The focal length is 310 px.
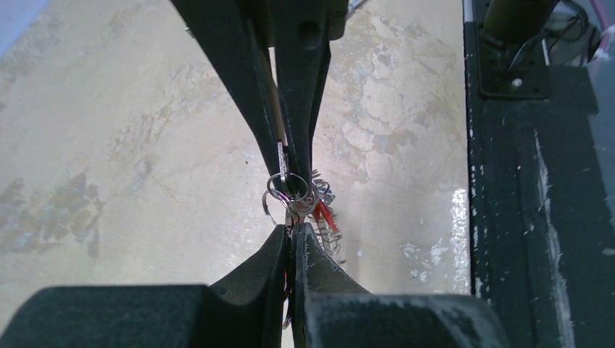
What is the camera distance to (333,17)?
13.8 cm

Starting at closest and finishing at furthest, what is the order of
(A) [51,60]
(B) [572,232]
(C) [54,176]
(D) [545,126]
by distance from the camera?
(B) [572,232]
(D) [545,126]
(C) [54,176]
(A) [51,60]

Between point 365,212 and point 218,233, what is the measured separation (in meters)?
0.150

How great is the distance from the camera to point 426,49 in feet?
1.292

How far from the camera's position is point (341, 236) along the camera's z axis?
0.976ft

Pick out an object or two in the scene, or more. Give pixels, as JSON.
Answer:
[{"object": "keys", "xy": [324, 216]}]

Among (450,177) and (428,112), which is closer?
(450,177)

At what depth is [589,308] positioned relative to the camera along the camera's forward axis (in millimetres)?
240

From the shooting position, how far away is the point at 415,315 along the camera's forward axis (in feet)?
0.107

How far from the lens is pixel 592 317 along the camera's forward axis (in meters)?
0.237

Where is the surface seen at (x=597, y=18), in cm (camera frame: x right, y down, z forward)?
(33.7, -18.7, 36.7)

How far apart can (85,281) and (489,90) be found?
0.470 metres

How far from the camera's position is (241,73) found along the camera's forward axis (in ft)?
0.354

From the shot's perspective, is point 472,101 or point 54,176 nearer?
point 472,101

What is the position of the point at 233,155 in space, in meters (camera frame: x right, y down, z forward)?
(-0.091, -0.024, 0.357)

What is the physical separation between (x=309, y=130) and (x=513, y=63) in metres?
0.323

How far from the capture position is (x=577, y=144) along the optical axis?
303mm

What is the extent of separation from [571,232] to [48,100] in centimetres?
64.7
